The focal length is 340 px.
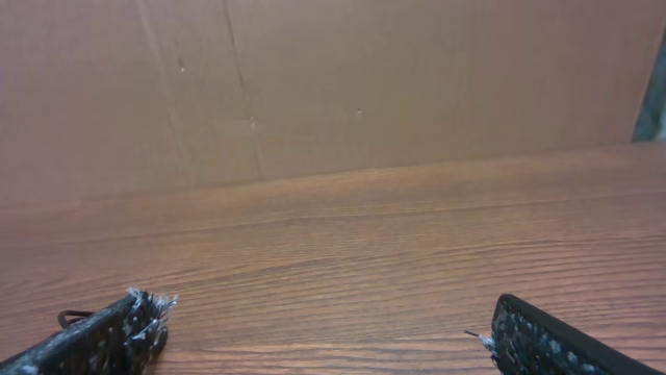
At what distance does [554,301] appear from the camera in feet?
1.011

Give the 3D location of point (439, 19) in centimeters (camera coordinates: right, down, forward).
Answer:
(17.1, -26.0, 52.4)

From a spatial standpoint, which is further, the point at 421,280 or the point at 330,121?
the point at 330,121

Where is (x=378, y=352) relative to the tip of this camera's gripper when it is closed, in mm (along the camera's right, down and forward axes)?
(41, 106, 191)

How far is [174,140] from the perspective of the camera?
63.0 cm

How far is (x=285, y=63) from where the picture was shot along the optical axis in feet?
1.850

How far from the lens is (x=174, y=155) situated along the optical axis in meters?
0.644

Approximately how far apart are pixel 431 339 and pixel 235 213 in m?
0.361

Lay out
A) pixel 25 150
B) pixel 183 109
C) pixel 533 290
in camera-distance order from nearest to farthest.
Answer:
pixel 533 290 → pixel 183 109 → pixel 25 150

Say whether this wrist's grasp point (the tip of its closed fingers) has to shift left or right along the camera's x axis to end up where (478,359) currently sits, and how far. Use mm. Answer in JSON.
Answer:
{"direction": "right", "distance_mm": 118}

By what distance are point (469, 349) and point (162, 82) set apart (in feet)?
1.973

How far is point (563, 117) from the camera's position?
580mm

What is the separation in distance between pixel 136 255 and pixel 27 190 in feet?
1.388

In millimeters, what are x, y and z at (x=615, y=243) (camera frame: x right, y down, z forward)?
(313, 63, 367)

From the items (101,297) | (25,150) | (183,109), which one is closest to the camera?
(101,297)

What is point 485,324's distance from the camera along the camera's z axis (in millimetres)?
296

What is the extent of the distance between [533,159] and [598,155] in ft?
0.338

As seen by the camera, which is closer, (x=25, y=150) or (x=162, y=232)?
(x=162, y=232)

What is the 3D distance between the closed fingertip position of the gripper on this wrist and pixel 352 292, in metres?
0.271

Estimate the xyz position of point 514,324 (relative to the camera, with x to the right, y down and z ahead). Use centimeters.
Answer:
(4.6, 3.5, 8.4)

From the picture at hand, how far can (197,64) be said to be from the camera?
0.571 m

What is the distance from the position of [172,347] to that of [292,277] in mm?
136

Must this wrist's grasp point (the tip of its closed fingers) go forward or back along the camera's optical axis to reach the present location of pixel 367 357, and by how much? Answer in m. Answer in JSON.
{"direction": "forward", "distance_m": 0.188}

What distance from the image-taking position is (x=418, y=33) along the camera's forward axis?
534 millimetres

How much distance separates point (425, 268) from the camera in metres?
0.370

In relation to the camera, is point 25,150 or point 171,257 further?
point 25,150

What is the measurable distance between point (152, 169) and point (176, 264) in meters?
0.295
